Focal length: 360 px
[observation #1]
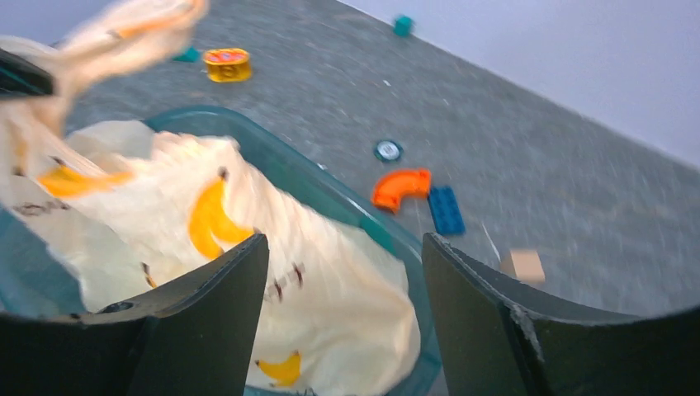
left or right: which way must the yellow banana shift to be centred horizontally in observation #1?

right

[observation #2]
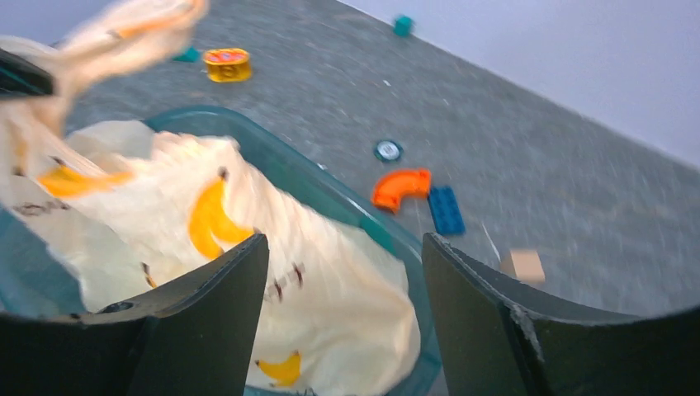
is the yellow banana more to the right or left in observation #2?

left

